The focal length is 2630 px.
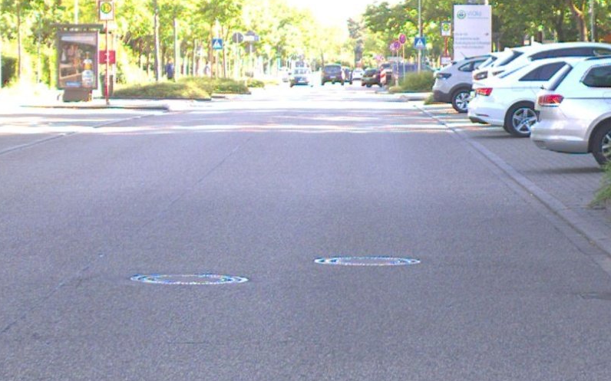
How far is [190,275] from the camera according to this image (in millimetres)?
18229

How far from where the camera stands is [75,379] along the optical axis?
1248cm

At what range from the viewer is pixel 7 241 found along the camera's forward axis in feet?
70.0

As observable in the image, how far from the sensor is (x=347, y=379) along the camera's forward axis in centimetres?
1253
